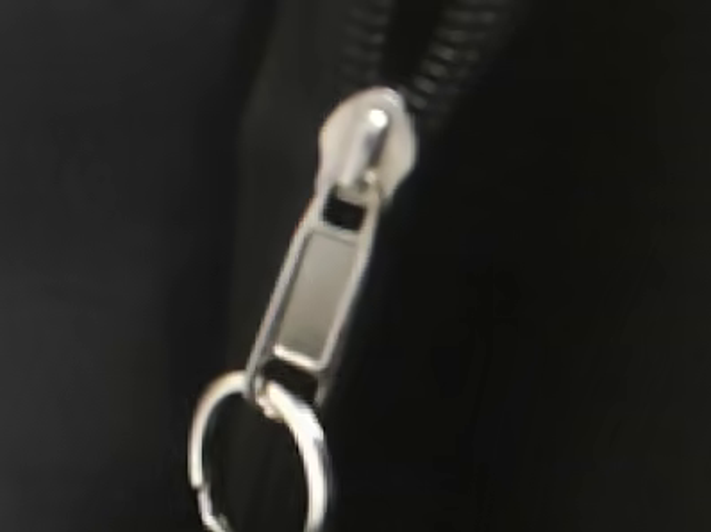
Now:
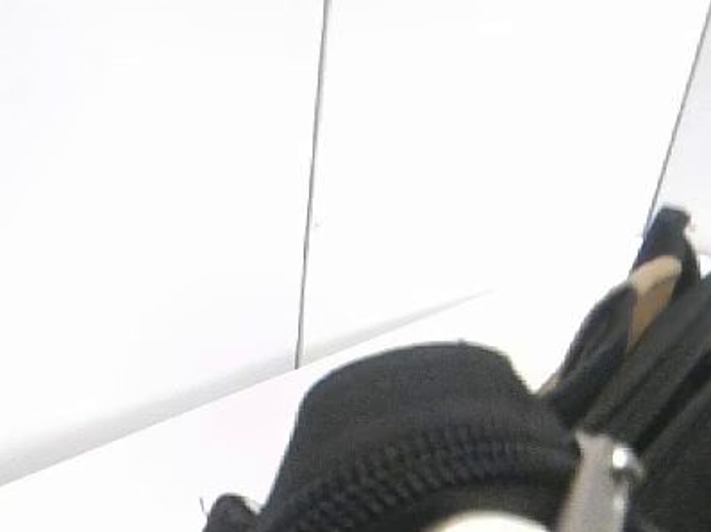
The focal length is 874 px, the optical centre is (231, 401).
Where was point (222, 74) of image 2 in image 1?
out of view
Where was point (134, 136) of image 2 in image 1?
out of view
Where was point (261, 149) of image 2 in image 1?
out of view
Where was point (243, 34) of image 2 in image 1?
out of view
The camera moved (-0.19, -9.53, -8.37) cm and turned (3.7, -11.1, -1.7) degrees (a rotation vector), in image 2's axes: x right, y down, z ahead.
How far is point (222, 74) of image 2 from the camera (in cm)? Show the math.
Same point in image 1: out of view, so can't triangulate
Estimated depth: about 43.3 cm
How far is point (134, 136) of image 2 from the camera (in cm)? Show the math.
Same point in image 1: out of view, so can't triangulate
Estimated depth: about 41.8 cm
